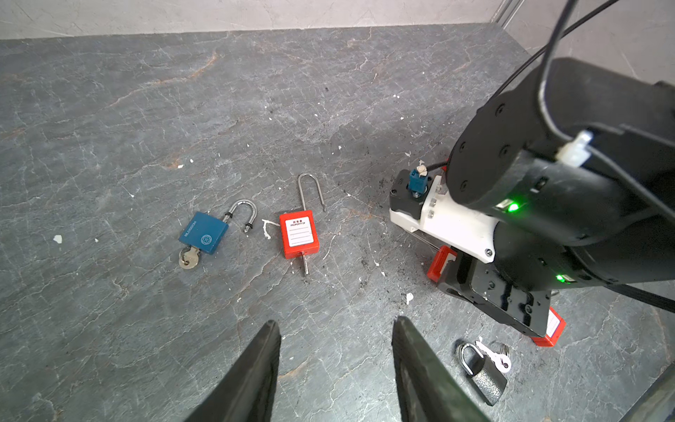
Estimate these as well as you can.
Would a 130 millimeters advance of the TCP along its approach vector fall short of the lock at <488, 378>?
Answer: Nope.
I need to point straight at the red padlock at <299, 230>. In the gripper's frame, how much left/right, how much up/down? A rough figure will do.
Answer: Left 4 centimeters, down 6 centimeters.
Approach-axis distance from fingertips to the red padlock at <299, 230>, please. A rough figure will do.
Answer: 17 centimeters.
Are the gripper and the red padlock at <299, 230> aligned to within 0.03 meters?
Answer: Nope.
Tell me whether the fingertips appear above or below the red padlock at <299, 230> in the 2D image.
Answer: Below.
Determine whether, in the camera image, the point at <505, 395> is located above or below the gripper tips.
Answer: Below.
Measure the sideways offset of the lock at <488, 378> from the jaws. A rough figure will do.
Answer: Right 16 centimeters.
